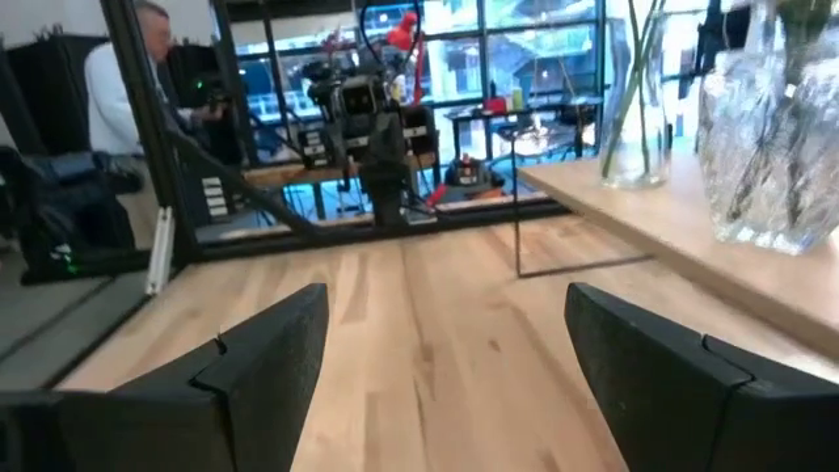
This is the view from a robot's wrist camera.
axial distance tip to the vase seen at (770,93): 12.1 centimetres.
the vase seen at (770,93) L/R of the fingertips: Right.
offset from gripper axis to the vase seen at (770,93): 16.2 centimetres right; 4.7 centimetres up.
